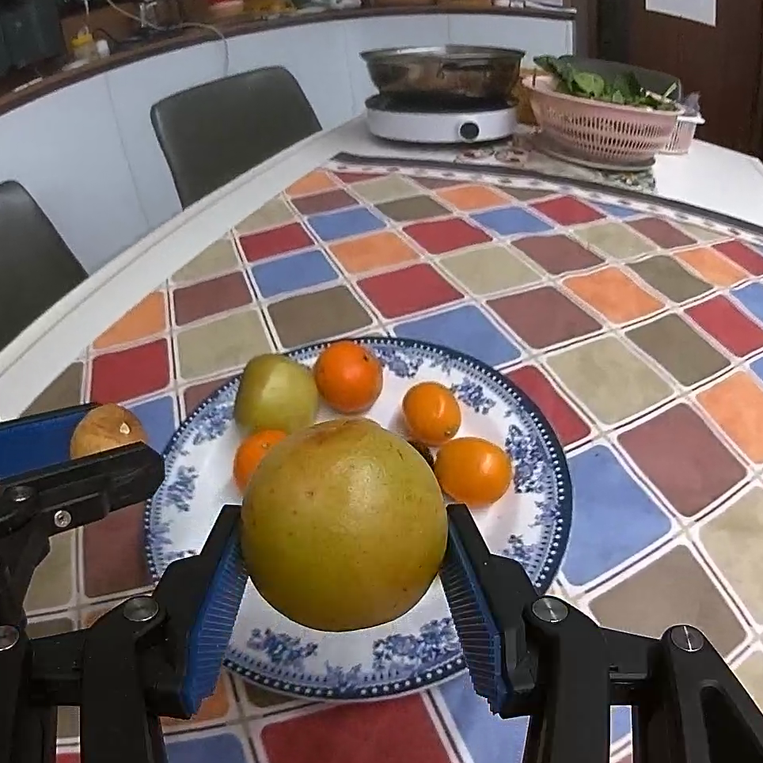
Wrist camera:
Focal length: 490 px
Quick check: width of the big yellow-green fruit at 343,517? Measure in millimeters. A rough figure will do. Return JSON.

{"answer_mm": 46}

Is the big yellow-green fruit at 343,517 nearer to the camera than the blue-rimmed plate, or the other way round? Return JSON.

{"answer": "big yellow-green fruit"}

